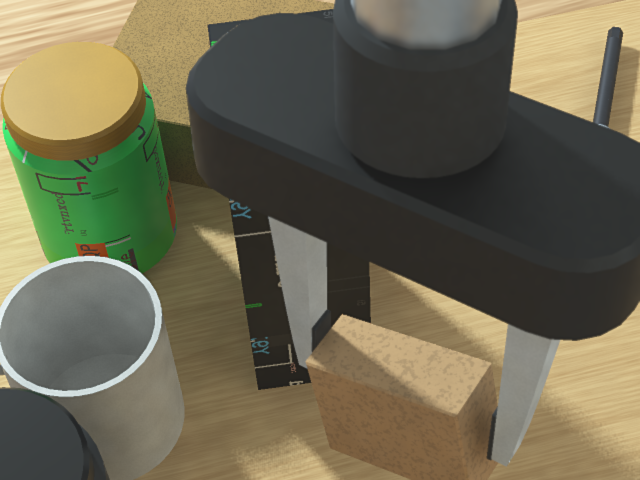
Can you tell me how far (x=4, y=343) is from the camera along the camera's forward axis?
0.637m

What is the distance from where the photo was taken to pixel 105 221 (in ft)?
2.302

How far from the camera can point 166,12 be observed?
80.4 centimetres

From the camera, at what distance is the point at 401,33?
1.158 ft

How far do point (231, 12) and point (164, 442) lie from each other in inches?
10.55

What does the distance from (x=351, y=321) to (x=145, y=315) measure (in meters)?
0.187

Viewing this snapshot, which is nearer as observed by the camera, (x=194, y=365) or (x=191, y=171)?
(x=194, y=365)

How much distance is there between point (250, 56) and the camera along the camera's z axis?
0.425 m

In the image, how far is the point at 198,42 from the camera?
0.787 m

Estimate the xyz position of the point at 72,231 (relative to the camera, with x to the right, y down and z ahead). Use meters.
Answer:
(-0.129, -0.004, 0.707)

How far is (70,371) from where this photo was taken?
0.712 m

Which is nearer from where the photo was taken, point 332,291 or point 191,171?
point 332,291

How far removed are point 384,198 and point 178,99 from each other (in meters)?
0.393

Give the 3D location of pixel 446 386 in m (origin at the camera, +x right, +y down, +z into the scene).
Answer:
(0.045, 0.052, 0.480)

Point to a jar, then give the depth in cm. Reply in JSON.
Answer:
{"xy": [89, 155], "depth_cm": 66.5}

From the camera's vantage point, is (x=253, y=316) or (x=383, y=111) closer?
(x=383, y=111)

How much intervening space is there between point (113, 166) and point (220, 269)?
0.350 feet

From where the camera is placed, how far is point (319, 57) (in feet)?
1.390
